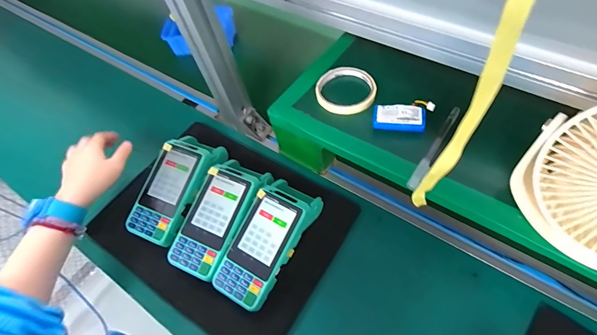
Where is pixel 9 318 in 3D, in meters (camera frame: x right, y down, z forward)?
(-0.293, 0.154, 0.357)

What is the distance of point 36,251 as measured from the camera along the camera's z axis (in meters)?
0.41

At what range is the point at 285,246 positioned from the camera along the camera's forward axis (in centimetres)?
41.9

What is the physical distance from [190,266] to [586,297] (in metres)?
0.50

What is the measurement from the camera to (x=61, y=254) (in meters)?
0.43

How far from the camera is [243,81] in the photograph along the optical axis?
2.385 feet

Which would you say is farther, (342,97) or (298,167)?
(298,167)

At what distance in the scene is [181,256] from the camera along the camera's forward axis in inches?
17.63

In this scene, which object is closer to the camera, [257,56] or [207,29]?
[207,29]

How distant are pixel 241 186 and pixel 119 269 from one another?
0.23 meters

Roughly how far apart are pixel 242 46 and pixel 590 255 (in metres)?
0.70

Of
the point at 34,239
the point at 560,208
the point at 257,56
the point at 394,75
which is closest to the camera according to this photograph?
the point at 560,208

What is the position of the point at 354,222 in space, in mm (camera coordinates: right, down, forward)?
(86, 83, 480)

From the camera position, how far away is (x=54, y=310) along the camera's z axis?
392 mm

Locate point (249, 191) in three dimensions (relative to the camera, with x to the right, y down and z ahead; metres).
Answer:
(-0.066, 0.033, 0.452)

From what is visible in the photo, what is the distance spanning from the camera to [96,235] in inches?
20.50

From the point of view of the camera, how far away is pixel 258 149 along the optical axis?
0.56 metres

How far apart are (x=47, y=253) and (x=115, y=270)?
0.335 ft

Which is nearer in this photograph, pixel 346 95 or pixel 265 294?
pixel 265 294

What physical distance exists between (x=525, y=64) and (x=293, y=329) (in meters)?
0.41

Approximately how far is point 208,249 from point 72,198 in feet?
0.62

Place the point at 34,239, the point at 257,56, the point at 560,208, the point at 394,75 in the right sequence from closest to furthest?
1. the point at 560,208
2. the point at 34,239
3. the point at 394,75
4. the point at 257,56

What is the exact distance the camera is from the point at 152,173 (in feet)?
1.66
